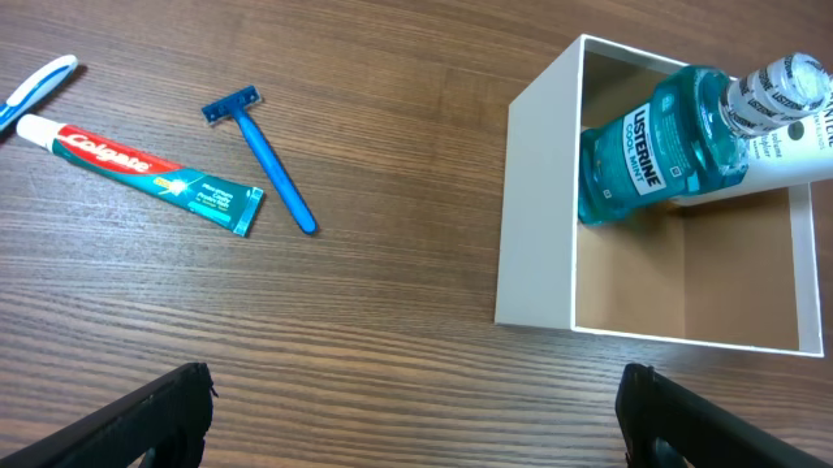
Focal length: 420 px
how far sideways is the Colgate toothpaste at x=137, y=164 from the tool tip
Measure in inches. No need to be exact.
7 in left.
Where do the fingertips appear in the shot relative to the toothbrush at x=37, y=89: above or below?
Below.
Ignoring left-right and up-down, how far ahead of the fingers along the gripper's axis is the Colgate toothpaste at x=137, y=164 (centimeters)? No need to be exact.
Around 19 cm.
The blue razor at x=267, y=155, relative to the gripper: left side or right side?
Left.
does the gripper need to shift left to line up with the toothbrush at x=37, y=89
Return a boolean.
True
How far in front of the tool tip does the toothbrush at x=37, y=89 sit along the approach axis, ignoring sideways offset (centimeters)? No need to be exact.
Around 21 cm.
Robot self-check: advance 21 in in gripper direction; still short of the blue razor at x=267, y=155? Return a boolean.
False
